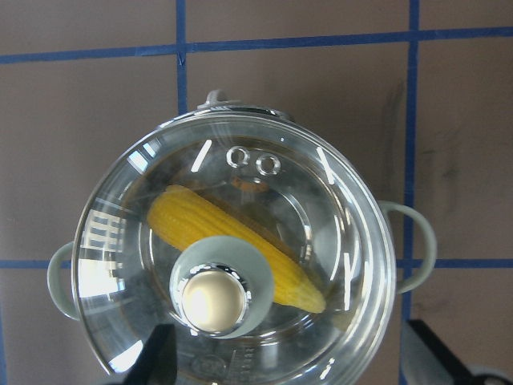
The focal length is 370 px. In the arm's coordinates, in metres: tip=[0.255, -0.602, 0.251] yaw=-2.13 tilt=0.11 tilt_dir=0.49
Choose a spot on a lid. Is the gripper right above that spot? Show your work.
Lid: pixel (282, 300)
Where the gripper would land: (291, 248)
Offset right in the image ≈ -0.008 m
Offset up in the image ≈ -0.043 m
Image right, in the arm's axes = (cos(yaw), sin(yaw)) = (cos(-2.13), sin(-2.13)) = (-0.531, -0.848)
Image up, in the arm's axes = (-sin(yaw), cos(yaw)) = (0.848, -0.531)
Move = offset right * image right + offset up * image up = -0.008 * (-0.531, -0.848) + (-0.043) * (0.848, -0.531) = (-0.032, 0.030) m
Target = tip + move = (0.255, -0.602) + (-0.032, 0.030) = (0.223, -0.572) m
Distance to move = sqrt((-0.032)^2 + 0.030^2) = 0.044 m
Lined up (within 0.02 m)? 0.044 >= 0.02, so no
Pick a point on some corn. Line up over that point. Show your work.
Corn: pixel (182, 218)
Where the gripper would land: (291, 248)
Offset right in the image ≈ -0.094 m
Offset up in the image ≈ 0.031 m
Image right, in the arm's axes = (cos(yaw), sin(yaw)) = (cos(-2.13), sin(-2.13)) = (-0.531, -0.848)
Image up, in the arm's axes = (-sin(yaw), cos(yaw)) = (0.848, -0.531)
Move = offset right * image right + offset up * image up = -0.094 * (-0.531, -0.848) + 0.031 * (0.848, -0.531) = (0.076, 0.063) m
Target = tip + move = (0.255, -0.602) + (0.076, 0.063) = (0.331, -0.539) m
Distance to move = sqrt(0.076^2 + 0.063^2) = 0.099 m
Lined up before moving (within 0.02 m)? 0.099 >= 0.02, so no
